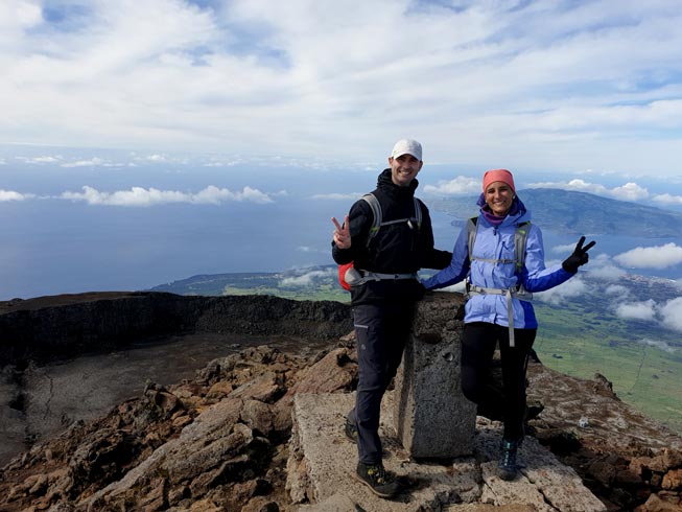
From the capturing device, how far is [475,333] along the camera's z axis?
4.14 m

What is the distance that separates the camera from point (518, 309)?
4.00m

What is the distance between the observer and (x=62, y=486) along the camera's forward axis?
7062 millimetres

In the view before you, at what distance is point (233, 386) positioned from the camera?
1062cm

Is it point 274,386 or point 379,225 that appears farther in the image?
point 274,386

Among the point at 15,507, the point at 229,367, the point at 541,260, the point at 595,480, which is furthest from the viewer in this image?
the point at 229,367

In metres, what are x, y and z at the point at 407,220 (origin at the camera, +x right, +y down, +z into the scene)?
(0.66, -0.34, 4.30)

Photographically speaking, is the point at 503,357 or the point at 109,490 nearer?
the point at 503,357

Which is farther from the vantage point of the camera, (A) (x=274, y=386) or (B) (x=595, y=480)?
(A) (x=274, y=386)

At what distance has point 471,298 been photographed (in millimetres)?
4257

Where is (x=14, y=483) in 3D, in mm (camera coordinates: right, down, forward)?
(-6175, 4294, 8084)

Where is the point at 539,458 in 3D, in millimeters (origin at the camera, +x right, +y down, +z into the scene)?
(2178, 2221, 4819)

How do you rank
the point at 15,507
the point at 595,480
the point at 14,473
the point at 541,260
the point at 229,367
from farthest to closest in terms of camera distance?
the point at 229,367 > the point at 14,473 > the point at 15,507 > the point at 595,480 > the point at 541,260

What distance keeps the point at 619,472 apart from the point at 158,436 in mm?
7345

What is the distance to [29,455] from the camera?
363 inches

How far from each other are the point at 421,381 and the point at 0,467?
1026 cm

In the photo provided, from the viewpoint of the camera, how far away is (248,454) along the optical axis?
593 cm

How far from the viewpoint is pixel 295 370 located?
10907 mm

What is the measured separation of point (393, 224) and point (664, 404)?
257 feet

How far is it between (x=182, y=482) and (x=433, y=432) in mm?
3428

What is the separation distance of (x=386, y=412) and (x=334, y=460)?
4.55 ft

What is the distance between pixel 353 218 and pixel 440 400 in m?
2.16

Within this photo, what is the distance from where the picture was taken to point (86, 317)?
18.2 m
